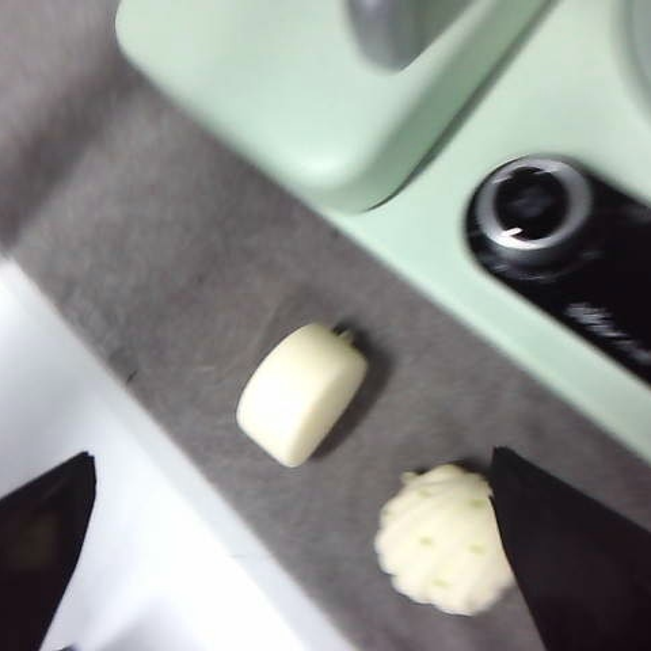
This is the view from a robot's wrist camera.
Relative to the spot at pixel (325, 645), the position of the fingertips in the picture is higher.
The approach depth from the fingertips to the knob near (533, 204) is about 10.3cm.
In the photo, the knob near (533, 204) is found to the right of the gripper.
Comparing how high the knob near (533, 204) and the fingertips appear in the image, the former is higher.
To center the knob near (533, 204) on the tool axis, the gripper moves 8.1cm to the right and 3.5cm up.
